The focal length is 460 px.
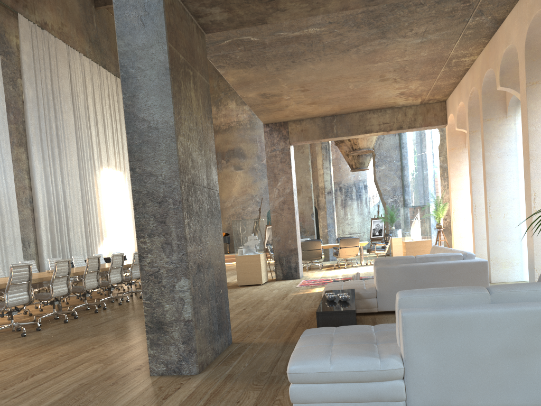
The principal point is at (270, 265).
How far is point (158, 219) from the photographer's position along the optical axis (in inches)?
153

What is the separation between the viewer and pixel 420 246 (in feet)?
35.9

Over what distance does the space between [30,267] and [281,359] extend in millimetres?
4494

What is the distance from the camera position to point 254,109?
9.99 meters

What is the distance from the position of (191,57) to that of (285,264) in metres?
7.52

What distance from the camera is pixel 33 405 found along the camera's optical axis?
3.49 meters

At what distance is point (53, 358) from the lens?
4989mm

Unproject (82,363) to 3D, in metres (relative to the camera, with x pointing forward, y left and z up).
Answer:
(4.67, 1.89, -0.98)

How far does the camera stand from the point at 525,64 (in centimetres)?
588

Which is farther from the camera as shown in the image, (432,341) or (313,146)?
(313,146)

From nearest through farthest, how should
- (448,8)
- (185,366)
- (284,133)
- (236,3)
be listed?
(185,366)
(236,3)
(448,8)
(284,133)

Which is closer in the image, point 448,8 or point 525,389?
point 525,389

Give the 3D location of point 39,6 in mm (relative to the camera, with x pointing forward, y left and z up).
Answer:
(15829, 7862, 8850)

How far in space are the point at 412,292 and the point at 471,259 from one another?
11.0 feet

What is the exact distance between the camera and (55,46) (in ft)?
53.3

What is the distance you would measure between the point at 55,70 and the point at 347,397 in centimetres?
1735

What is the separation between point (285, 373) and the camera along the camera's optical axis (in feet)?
12.4

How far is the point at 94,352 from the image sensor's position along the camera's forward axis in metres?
5.13

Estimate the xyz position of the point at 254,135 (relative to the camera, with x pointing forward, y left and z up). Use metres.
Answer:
(25.13, 0.87, 7.07)

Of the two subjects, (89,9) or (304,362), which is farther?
(89,9)

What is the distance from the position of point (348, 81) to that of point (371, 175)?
16329 mm

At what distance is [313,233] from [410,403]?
51.6 ft

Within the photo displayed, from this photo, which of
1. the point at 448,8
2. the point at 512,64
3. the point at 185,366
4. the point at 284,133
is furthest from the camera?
the point at 284,133
